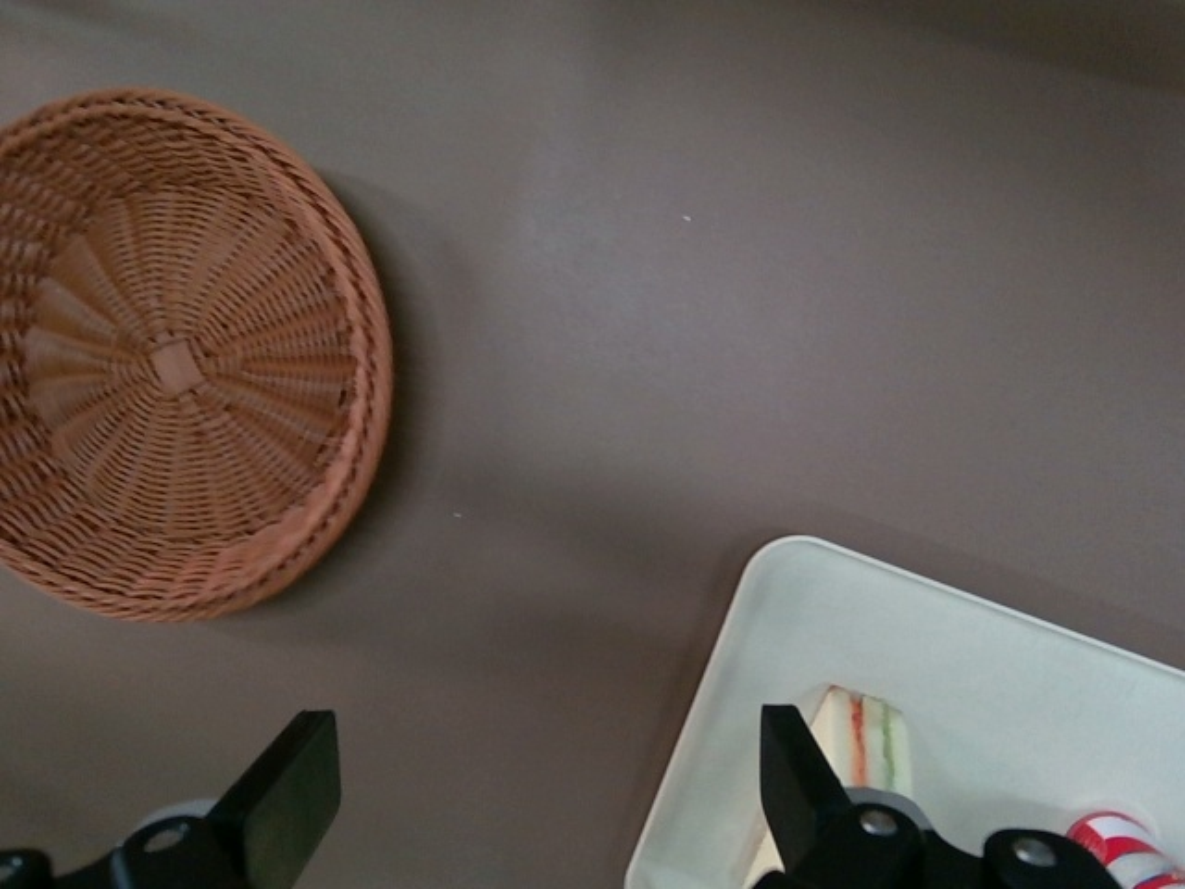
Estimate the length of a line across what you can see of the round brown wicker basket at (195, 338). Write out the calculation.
Physical span ≈ 28.1 cm
Opposite edges: (196, 100), (196, 617)
Apparent span = 617 - 100 = 517 px
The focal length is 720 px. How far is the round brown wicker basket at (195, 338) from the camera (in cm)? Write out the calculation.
Distance from the camera = focal length · physical span / apparent span = 720 · 28.1 / 517 = 39.1 cm
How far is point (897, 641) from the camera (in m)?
0.416
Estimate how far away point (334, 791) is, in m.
0.144
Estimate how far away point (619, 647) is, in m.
0.436
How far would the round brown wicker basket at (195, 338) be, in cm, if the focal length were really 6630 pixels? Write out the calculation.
Distance from the camera = focal length · physical span / apparent span = 6630 · 28.1 / 517 = 360.4 cm
